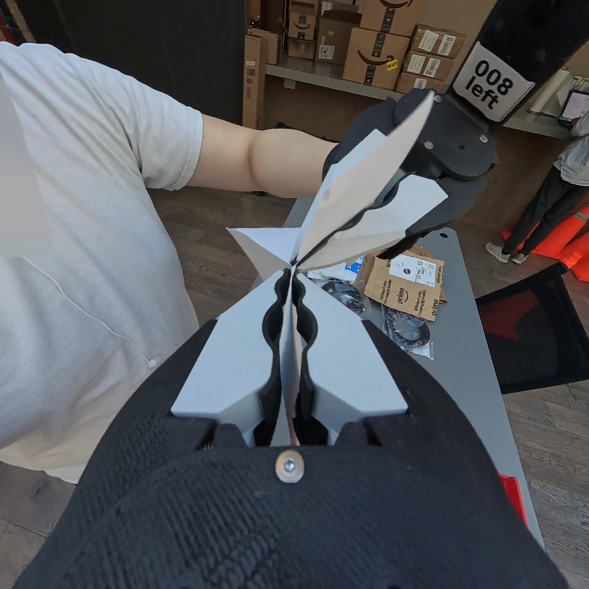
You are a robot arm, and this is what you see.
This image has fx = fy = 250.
<question>Could you tell me how far apart the spot at (304,441) and the spot at (568,71) really are in centimetres? No need to be exact.</question>
<answer>347 cm</answer>
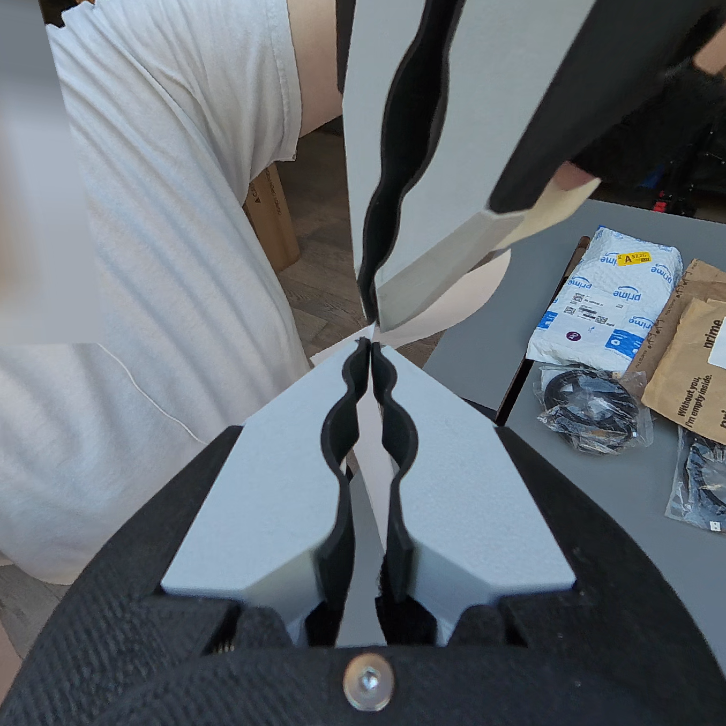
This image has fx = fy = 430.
<question>Could you tell me how far apart the spot at (390,565) and the spot at (95,405) really are in centimetres? No need to be exact.</question>
<answer>32 cm</answer>
